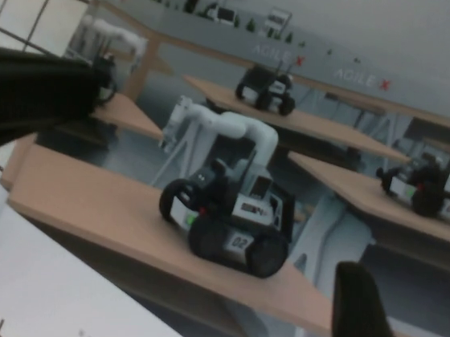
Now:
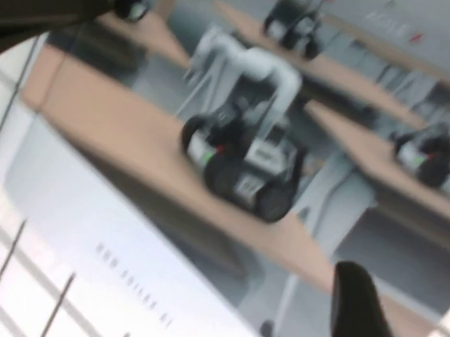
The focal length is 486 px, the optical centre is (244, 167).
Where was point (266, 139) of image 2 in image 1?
[250, 193]
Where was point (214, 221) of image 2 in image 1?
[202, 285]
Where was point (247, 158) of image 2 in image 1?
[233, 214]
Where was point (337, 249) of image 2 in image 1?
hidden
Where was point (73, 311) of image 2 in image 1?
out of view
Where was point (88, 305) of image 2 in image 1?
out of view
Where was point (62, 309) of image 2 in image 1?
out of view
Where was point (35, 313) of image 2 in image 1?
out of view
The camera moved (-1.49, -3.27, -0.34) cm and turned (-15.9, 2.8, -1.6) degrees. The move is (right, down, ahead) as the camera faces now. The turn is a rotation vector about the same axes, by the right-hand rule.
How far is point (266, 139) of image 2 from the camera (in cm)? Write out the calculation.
In image 1: (250, 193)
Lens distortion: small
Without the rotation = (250, 193) rotated by (15.9, -2.8, 1.6) degrees = (227, 56)
Disparity in y = 56 - 139 = -83 px
Pixels from centre = 56 - 167 = -111 px
Depth = (focal length * move down - pixels from centre * move ahead) / disparity = (486 * (-3.27) - (-111) * (-0.34)) / (-83) = (-1589.22 - 37.74) / (-83) = -1626.96 / (-83) = 19.6 cm
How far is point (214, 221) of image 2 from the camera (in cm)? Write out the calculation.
In image 1: (202, 285)
Lens distortion: small
Without the rotation = (202, 285) rotated by (15.9, -2.8, 1.6) degrees = (178, 147)
Disparity in y = 147 - 221 = -74 px
Pixels from centre = 147 - 167 = -20 px
Depth = (focal length * move down - pixels from centre * move ahead) / disparity = (486 * (-3.27) - (-20) * (-0.34)) / (-74) = (-1589.22 - 6.8) / (-74) = -1596.02 / (-74) = 21.6 cm
